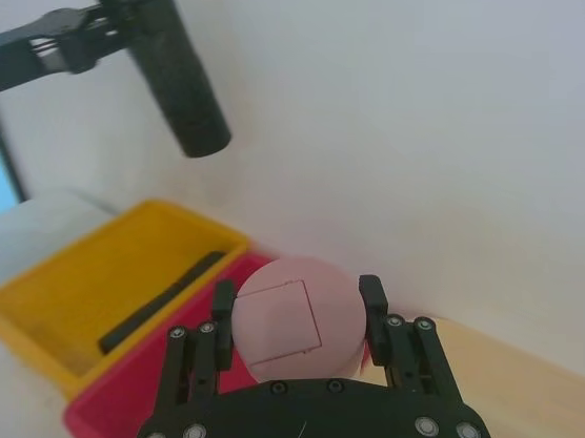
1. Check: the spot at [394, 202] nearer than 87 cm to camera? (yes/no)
yes
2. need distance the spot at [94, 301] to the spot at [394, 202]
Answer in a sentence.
They're about 37.7 cm apart.
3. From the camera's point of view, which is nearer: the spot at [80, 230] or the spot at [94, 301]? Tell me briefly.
The spot at [94, 301], I think.
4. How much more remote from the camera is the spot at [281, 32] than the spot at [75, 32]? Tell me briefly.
9.7 cm more distance.
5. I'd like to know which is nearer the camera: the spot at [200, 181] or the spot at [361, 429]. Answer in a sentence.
The spot at [361, 429] is the nearer one.
